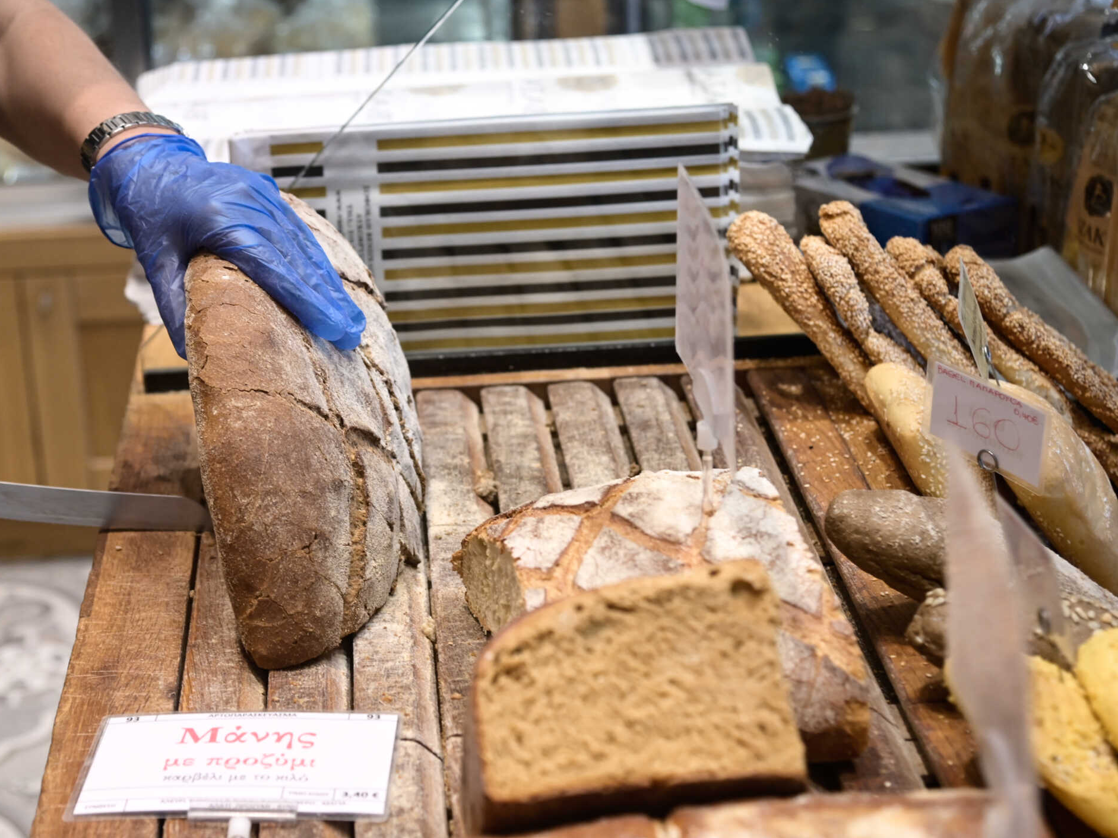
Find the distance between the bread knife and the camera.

It's roughly 40.4 inches from the lens.

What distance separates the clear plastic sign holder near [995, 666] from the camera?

Maybe 28.4 inches.

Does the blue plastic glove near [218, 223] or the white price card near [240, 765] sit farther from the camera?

Farther: the blue plastic glove

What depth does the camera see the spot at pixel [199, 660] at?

38.8 inches, roughly.

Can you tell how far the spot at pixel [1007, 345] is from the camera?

That's 45.2 inches.

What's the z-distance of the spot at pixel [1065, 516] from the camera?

It's 39.0 inches away.

